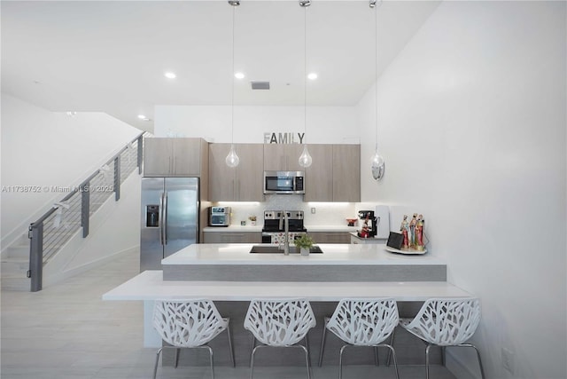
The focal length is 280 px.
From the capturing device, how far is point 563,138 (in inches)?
57.2

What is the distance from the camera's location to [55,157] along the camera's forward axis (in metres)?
5.63

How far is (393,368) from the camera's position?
242 centimetres

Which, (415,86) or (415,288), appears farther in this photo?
(415,86)

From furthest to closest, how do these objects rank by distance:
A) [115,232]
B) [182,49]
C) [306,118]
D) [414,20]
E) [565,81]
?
[115,232], [306,118], [182,49], [414,20], [565,81]

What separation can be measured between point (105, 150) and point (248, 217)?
14.6 feet

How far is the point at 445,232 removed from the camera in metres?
2.53

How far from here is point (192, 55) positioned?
11.3ft

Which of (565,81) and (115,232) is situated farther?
(115,232)

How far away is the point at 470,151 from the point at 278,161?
129 inches

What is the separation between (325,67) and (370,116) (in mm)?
1254

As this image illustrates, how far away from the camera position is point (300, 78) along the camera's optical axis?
4051mm

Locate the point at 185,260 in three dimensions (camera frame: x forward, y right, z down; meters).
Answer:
(2.45, -0.86, 0.62)

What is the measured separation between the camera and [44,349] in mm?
2676

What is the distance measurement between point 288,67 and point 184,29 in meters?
1.35

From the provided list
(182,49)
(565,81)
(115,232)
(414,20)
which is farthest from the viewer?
(115,232)

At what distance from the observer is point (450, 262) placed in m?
2.45

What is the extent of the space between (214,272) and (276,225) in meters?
2.60

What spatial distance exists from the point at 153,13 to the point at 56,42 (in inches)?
55.1

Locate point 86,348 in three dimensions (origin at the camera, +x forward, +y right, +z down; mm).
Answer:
(2691, -1903, 1531)

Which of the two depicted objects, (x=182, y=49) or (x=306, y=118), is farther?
(x=306, y=118)

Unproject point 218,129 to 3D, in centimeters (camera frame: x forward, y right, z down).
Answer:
(530, -124, -115)

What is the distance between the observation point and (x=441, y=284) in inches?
95.3
